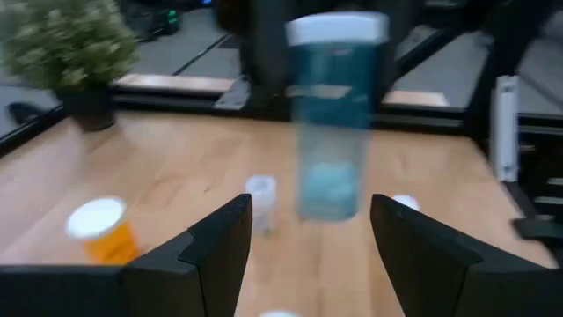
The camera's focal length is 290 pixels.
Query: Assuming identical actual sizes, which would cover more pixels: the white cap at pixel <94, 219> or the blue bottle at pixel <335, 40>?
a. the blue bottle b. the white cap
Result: a
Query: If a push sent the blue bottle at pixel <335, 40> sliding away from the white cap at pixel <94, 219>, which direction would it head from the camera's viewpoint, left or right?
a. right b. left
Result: a
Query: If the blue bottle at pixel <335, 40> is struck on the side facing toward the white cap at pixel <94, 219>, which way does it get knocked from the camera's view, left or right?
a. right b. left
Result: a
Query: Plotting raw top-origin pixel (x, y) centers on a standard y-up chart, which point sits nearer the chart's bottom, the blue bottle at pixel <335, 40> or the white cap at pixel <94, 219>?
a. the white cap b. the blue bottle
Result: b
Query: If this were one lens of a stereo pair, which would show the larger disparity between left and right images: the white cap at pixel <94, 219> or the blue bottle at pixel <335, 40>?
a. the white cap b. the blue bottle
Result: b
